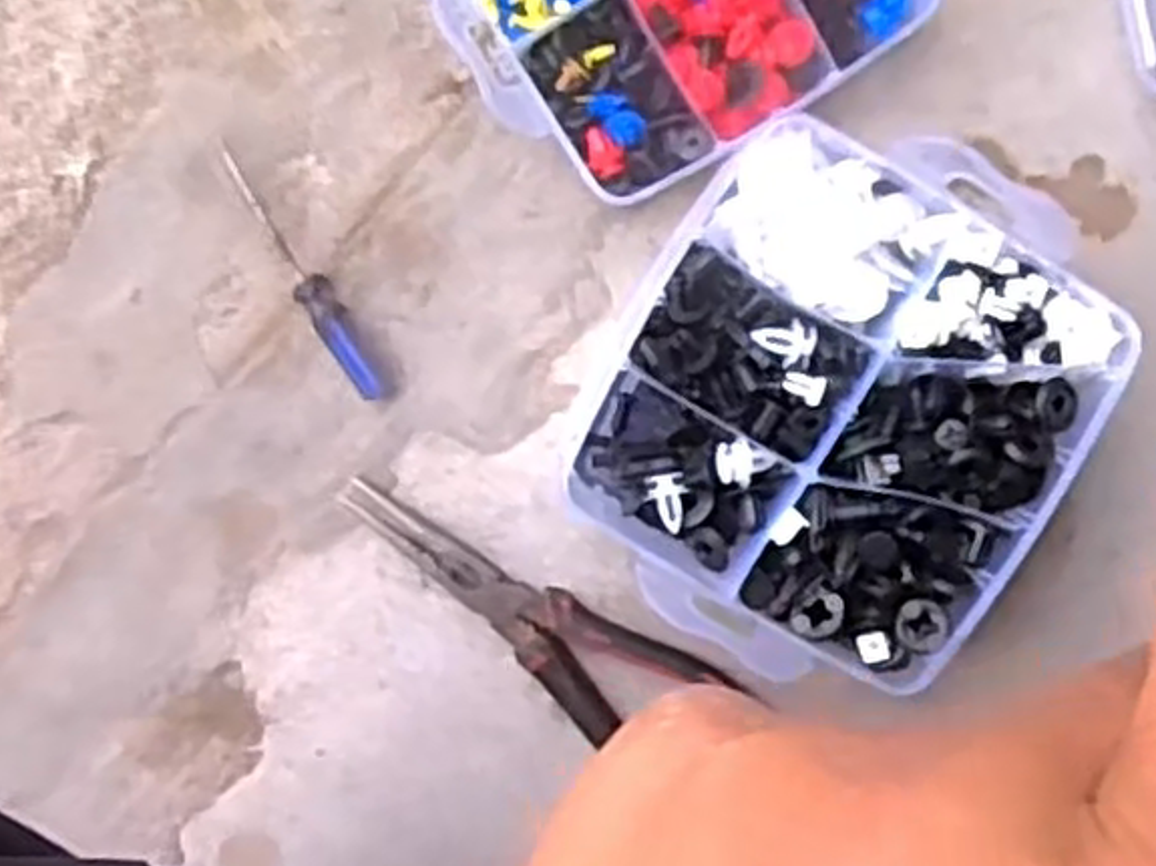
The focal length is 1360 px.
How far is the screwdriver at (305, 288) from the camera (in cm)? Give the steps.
Edges: (222, 156), (386, 403)
Actual size across the view ~ 11.9 cm
Size in the image = sqrt((386 - 222)**2 + (403 - 156)**2) = 296 px
Distance = focal length * actual size / size in the image = 1360 * 11.9 / 296 = 54.7 cm
